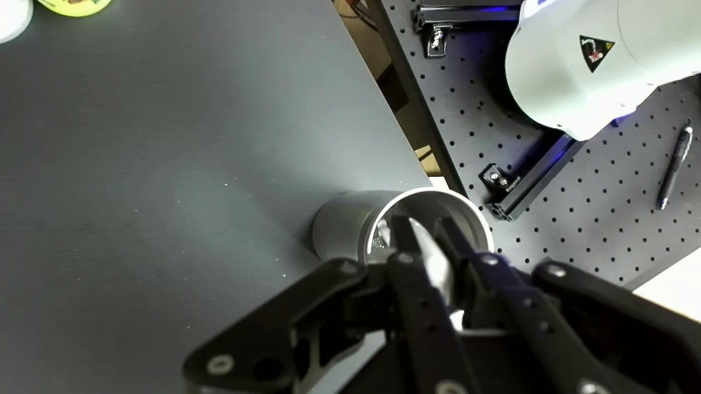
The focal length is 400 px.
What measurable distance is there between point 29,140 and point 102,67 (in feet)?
0.338

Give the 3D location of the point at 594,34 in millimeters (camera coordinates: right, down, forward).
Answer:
(226, -155, 376)

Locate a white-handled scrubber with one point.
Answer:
(437, 267)

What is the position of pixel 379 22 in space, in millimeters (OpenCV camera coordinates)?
(34, -223, 507)

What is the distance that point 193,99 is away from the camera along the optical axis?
0.440 metres

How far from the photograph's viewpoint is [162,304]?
0.430m

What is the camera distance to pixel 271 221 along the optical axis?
0.456 m

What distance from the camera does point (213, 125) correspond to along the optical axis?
0.444 metres

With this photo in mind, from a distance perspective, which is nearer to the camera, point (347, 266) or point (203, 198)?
point (347, 266)

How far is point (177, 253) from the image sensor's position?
1.424 ft

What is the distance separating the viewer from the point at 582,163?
546mm

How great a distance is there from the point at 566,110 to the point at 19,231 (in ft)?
1.950

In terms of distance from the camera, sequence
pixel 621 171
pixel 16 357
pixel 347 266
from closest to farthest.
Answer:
pixel 347 266, pixel 16 357, pixel 621 171

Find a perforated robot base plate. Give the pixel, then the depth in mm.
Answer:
(592, 219), 548 mm

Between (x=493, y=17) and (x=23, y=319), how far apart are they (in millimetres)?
614

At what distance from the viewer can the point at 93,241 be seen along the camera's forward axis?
1.369 ft

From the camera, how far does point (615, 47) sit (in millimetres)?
363

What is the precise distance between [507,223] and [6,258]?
0.557 m

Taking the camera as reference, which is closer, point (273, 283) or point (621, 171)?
point (273, 283)
